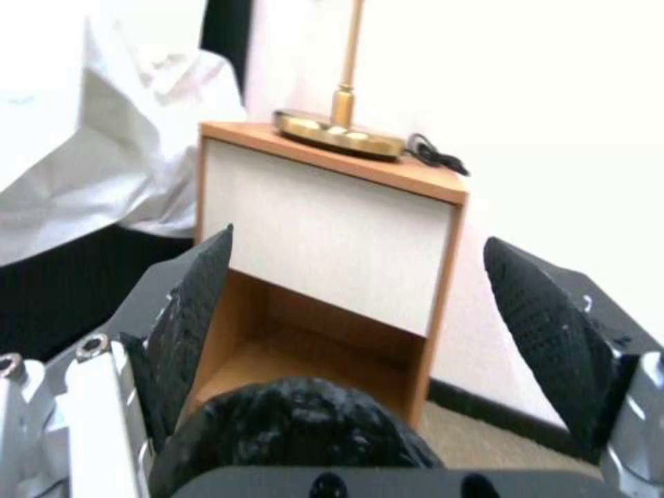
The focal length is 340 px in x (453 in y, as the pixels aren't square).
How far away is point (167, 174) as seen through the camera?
1.738 feet

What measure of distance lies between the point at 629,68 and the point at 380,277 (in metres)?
0.59

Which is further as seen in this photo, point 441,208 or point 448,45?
point 448,45

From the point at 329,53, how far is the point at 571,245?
604 millimetres

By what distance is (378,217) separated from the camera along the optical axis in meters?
0.45

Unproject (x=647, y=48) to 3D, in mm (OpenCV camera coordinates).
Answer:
(583, -276, 618)

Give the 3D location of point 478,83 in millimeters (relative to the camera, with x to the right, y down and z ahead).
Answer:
(306, -256, 698)

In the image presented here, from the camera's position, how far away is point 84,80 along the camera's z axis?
288 millimetres

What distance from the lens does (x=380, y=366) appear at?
0.76 m

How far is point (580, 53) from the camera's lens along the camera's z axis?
0.65 m

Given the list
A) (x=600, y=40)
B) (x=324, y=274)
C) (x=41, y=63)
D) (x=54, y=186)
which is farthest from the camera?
(x=600, y=40)

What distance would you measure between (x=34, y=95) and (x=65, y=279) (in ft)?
0.87

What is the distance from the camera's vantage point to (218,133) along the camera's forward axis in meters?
0.48

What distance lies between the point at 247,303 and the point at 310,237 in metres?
0.32

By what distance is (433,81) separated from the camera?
71.9 cm

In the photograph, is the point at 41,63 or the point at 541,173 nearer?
the point at 41,63

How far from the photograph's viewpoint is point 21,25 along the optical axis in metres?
0.23

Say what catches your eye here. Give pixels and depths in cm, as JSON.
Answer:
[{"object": "nightstand", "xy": [324, 229], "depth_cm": 47.4}]
